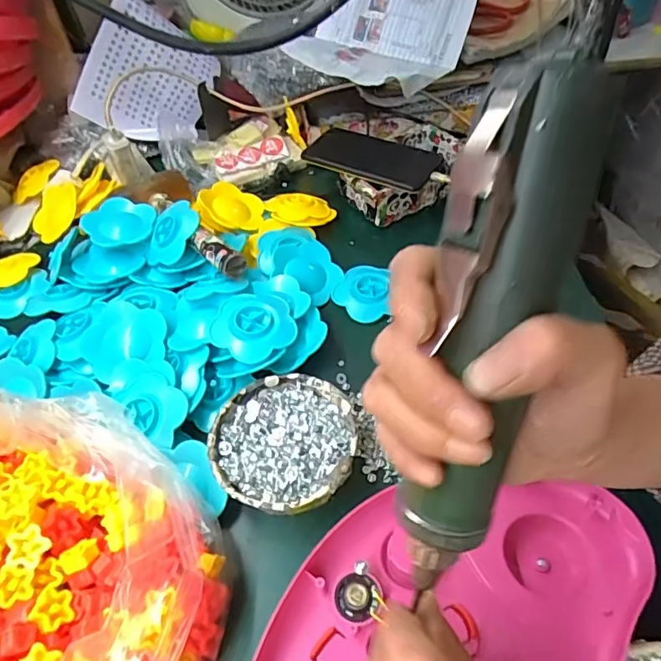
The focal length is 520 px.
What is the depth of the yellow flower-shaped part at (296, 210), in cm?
63.1
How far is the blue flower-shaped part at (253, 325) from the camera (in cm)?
48.3
